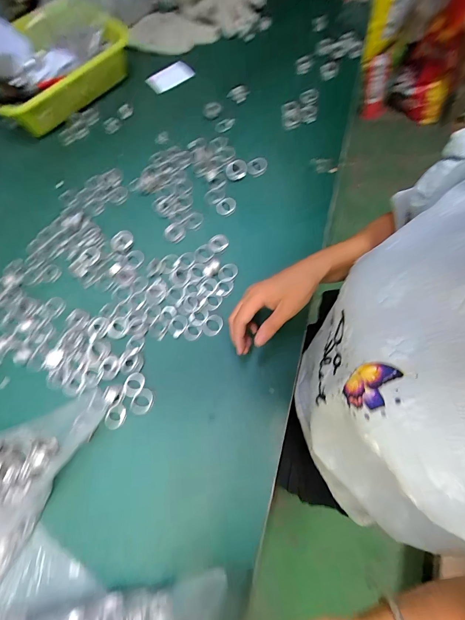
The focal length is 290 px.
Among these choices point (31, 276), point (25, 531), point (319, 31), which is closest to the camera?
point (25, 531)

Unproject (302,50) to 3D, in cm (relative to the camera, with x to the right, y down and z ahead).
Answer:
(14.2, -52.4, 58.6)

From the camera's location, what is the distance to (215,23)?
0.673 metres

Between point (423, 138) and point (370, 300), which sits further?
point (423, 138)

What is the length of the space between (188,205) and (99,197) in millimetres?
154

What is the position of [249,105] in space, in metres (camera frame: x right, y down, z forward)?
(0.033, -0.398, 0.566)

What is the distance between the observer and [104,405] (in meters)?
0.374

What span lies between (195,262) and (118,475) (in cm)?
31.7

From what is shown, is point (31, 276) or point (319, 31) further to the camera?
point (319, 31)

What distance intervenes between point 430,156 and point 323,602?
198.2 centimetres

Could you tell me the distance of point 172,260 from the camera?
453 mm

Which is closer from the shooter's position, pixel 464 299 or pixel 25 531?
pixel 464 299

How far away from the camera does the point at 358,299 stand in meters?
0.267

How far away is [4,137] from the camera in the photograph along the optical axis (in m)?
0.575

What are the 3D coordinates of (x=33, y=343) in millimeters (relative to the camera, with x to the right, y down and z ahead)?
(-285, 47, 415)

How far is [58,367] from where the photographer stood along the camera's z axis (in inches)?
15.90

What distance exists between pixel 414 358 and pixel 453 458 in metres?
0.064

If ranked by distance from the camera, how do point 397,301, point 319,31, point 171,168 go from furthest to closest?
point 319,31 > point 171,168 > point 397,301

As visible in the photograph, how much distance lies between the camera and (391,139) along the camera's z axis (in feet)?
4.953

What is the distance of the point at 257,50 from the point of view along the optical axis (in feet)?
2.138

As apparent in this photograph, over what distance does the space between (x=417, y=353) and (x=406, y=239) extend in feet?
0.355

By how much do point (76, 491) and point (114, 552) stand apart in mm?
88

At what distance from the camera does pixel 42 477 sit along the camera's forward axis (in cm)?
34.9
